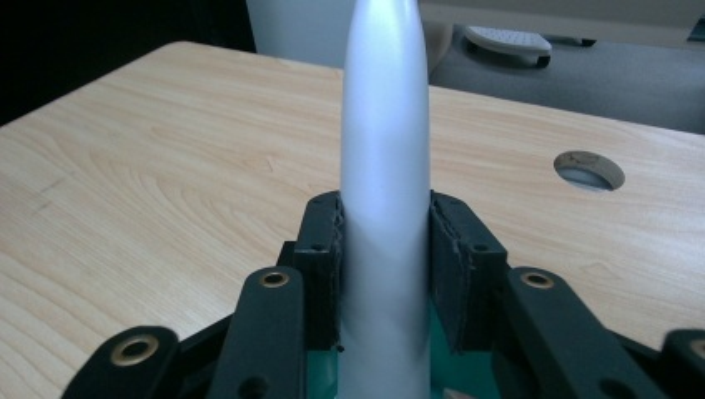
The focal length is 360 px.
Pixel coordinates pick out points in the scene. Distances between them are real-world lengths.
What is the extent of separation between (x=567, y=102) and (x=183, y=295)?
62.13 inches

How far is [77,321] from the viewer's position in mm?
216

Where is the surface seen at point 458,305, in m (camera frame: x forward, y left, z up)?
(0.076, -0.022, -0.022)

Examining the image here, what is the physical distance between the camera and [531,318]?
0.192 ft

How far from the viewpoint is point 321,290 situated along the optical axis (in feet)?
0.243

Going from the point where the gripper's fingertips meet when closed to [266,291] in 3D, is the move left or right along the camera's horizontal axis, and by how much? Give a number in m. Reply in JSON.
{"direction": "left", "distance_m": 0.024}

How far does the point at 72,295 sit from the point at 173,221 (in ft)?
0.247

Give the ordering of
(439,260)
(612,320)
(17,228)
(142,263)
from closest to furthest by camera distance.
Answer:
(439,260), (612,320), (142,263), (17,228)

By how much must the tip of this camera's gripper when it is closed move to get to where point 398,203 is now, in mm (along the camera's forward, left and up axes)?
(-22, -3, 5)

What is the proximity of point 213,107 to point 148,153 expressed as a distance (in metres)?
0.087

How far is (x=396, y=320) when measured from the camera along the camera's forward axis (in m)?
0.090

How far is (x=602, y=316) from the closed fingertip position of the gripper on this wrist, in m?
0.169

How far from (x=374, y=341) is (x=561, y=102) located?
160.4cm

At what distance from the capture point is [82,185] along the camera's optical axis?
30.7 cm

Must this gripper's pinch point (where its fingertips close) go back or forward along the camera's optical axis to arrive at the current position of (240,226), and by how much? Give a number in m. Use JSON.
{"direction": "forward", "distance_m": 0.150}

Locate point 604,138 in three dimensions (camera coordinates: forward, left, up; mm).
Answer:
(315, -221, 53)

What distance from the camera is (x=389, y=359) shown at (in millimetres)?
90

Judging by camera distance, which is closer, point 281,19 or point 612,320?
point 612,320

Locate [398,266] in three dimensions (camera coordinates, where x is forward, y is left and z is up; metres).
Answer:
(0.090, -0.012, -0.017)

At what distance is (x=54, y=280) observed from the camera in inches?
9.41

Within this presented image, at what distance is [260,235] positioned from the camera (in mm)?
256

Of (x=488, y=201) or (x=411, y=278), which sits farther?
(x=488, y=201)

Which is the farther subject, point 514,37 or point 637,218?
point 514,37

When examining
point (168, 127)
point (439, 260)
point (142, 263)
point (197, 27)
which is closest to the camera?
point (439, 260)

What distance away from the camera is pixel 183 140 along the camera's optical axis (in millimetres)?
346

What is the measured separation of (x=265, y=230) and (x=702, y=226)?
0.976 feet

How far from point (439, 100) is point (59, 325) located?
356 mm
